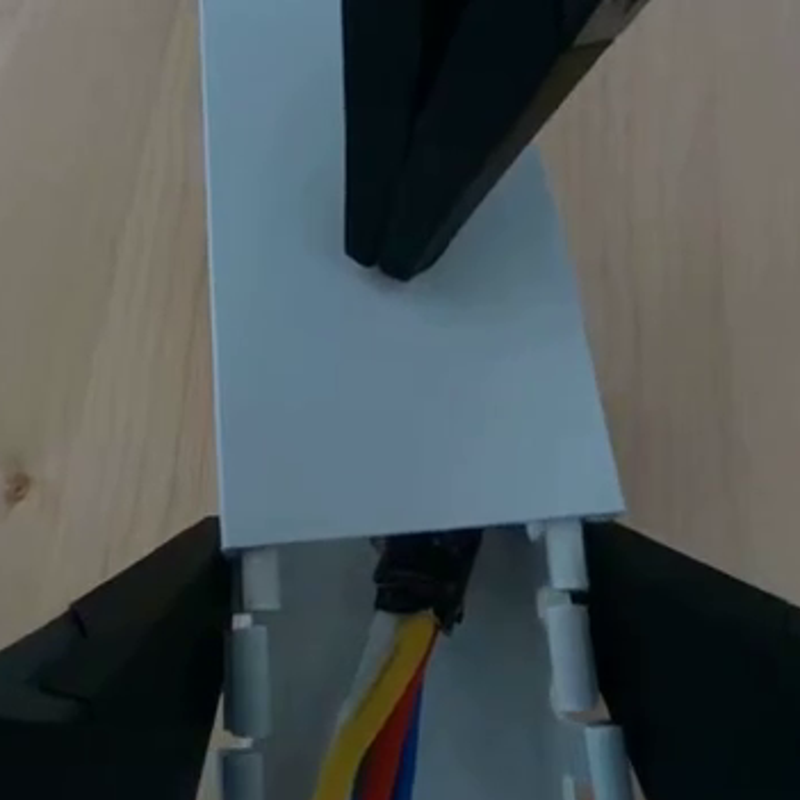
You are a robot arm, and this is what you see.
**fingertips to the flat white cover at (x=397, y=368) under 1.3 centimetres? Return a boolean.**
False

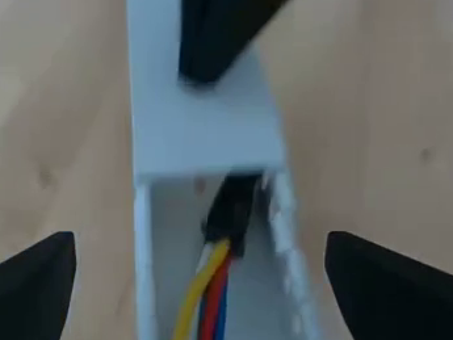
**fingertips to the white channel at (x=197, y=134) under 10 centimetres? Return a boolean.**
True

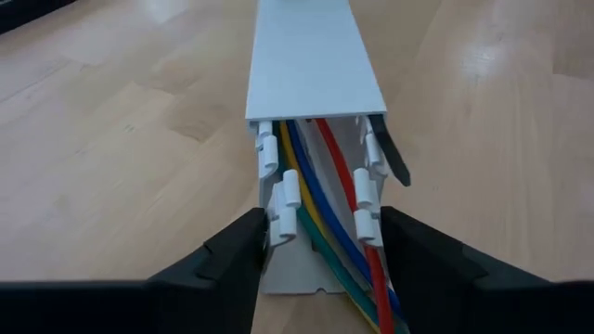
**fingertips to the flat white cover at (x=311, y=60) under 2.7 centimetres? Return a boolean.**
False

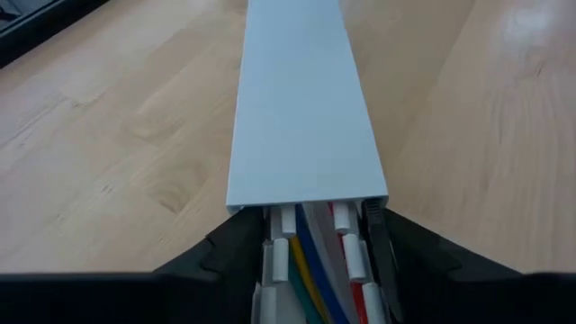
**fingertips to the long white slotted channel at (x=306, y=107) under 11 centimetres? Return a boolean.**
True

